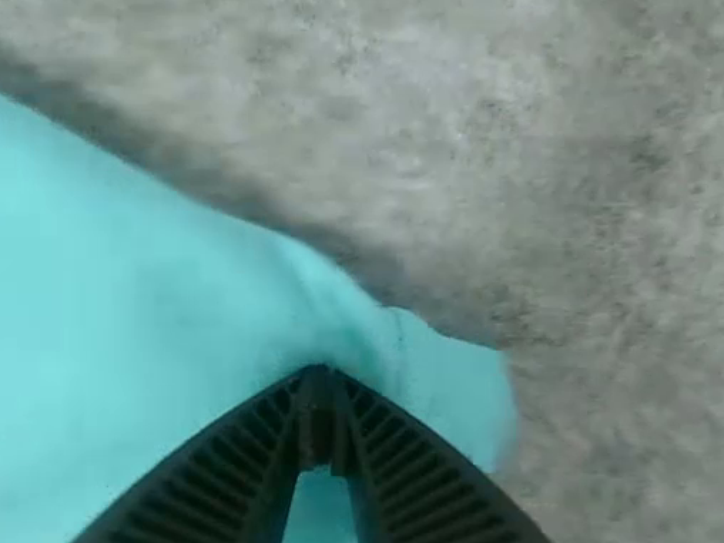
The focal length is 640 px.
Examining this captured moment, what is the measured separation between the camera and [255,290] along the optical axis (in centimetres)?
12.4

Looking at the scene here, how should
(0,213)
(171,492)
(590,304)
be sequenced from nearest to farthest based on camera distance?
(171,492), (0,213), (590,304)

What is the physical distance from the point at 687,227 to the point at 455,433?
70 mm

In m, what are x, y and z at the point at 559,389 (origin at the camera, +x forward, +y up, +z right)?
(0.145, -0.027, 0.045)

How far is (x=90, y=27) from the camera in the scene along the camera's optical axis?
0.119 metres

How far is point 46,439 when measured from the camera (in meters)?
0.124

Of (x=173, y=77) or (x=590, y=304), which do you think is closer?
(x=173, y=77)

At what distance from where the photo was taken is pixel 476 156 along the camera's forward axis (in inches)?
5.27

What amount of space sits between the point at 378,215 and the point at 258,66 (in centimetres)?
3.7

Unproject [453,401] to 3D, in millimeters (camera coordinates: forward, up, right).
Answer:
(132, -27, 19)

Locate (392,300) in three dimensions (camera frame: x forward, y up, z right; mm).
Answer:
(134, -6, 6)

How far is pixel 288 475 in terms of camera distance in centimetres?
10.9

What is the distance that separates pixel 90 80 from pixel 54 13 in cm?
1.3

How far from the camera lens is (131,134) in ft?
0.403

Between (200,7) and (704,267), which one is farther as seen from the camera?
(704,267)

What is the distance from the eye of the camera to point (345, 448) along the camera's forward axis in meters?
0.113

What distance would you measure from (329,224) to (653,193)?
72 millimetres

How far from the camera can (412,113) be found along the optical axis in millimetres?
131

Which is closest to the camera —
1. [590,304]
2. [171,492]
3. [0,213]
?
[171,492]

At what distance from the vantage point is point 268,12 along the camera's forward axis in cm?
12.3

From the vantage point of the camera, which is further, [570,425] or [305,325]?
[570,425]
